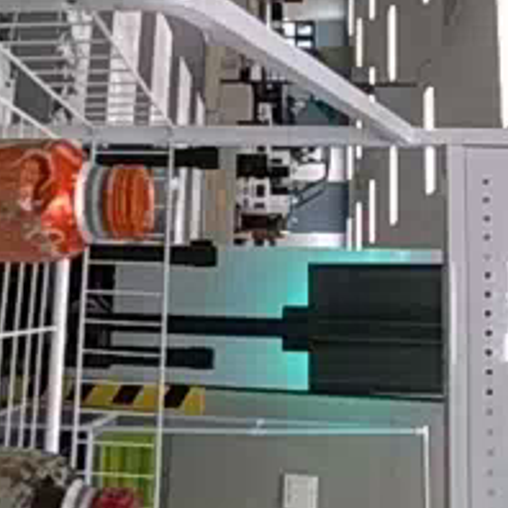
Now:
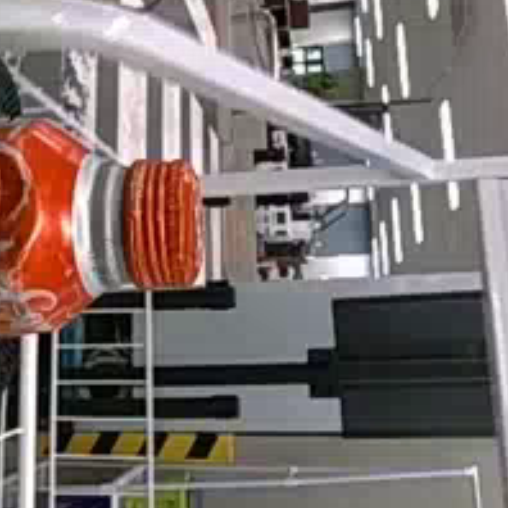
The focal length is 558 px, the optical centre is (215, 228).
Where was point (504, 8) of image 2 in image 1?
[495, 1]
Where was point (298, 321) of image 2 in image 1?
[275, 281]
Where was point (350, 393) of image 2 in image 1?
[318, 349]
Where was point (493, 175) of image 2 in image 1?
[460, 143]
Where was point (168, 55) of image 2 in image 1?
[230, 23]
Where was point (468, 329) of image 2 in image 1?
[429, 296]
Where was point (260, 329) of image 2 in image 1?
[236, 291]
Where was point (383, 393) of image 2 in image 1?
[349, 350]
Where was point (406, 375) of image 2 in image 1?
[371, 335]
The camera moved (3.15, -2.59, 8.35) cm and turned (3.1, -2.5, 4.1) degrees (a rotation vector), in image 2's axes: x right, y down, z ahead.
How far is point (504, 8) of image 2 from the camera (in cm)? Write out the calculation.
Same point in image 1: (495, 1)
Lens distortion: small
With the camera's turn undone = (495, 1) rotated by (-3.1, 2.5, -4.1) degrees = (504, 11)
Disparity in y = 11 - 8 = 3 px, too small to triangulate
Estimated depth ≈ 427.0 cm
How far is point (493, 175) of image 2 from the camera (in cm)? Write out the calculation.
Same point in image 1: (460, 143)
Lens distortion: small
With the camera's turn undone = (460, 143) rotated by (-3.1, 2.5, -4.1) degrees = (482, 154)
Disparity in y = 154 - 175 = -21 px
Pixels from centre = 154 - 228 = -74 px
Depth = (focal length × move down - pixels from centre × move ahead) / disparity = (558 × (-2.59) - (-74) × 8.35) / (-21) = (-1445.22 - (-617.9)) / (-21) = -827.32 / (-21) = 39.4 cm
